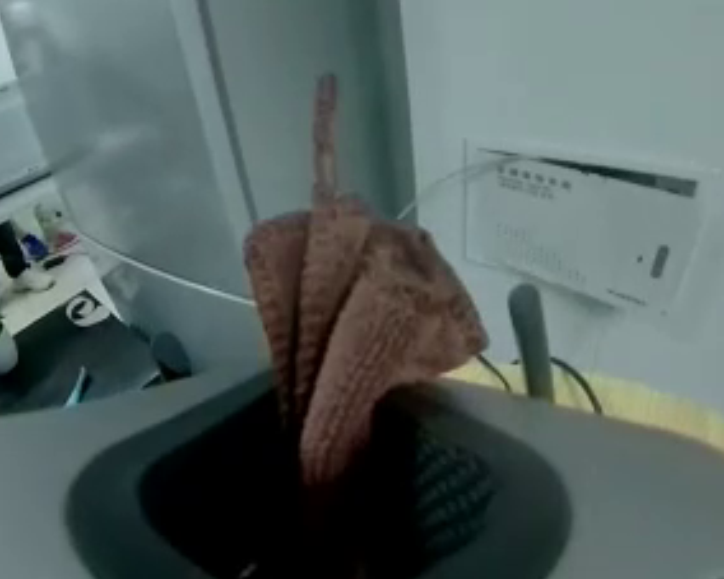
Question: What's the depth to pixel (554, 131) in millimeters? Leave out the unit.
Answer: 446

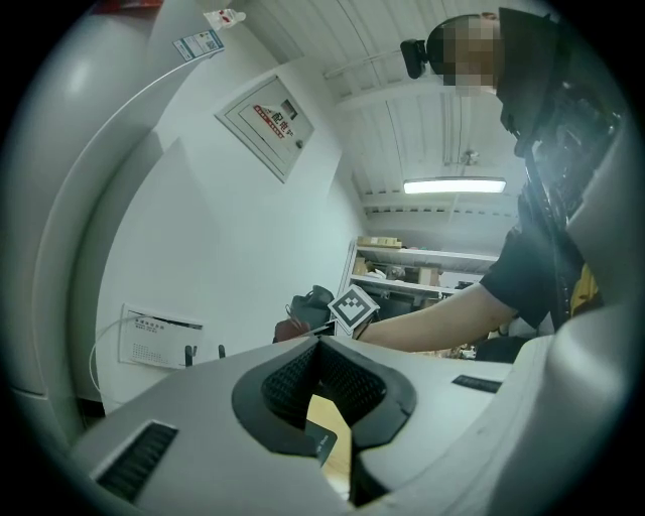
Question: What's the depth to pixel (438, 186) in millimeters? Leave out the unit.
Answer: 1356

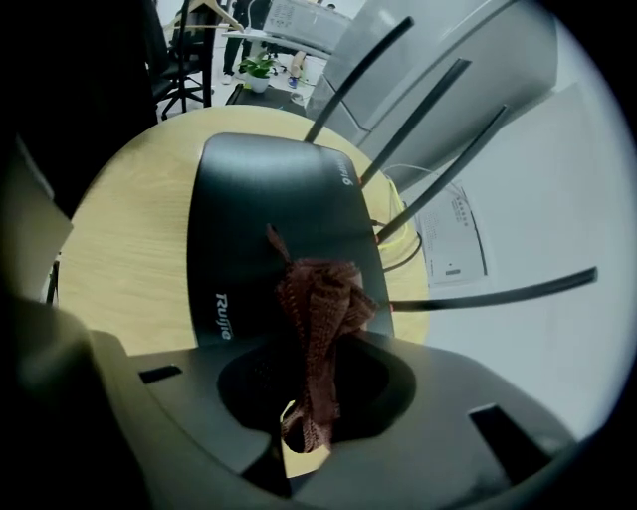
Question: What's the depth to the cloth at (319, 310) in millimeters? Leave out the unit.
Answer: 84

